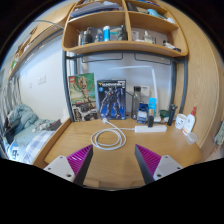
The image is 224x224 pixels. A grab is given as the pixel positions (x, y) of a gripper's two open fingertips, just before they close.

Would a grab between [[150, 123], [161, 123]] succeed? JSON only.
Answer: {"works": false, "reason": "finger_hits_object"}

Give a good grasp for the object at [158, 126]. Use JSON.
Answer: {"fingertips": [[147, 119], [154, 122]]}

